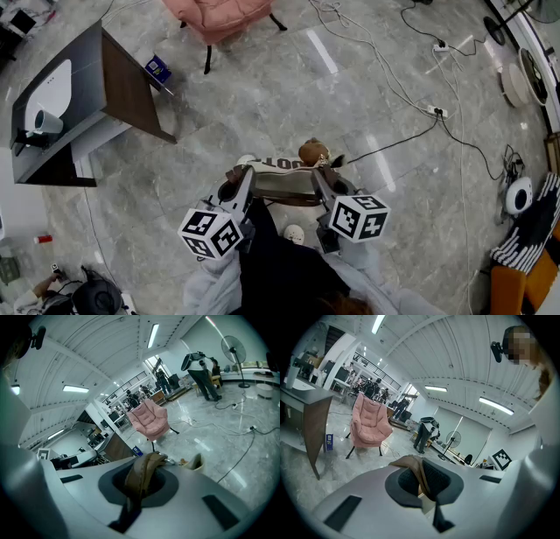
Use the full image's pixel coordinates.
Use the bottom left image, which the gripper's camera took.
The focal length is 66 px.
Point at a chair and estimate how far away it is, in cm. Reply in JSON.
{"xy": [150, 419], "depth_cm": 138.8}
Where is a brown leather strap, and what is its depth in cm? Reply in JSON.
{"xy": [143, 472], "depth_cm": 6.8}
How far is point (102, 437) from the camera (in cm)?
393.3
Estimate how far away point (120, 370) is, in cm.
276.5
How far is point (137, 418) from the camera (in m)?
1.444
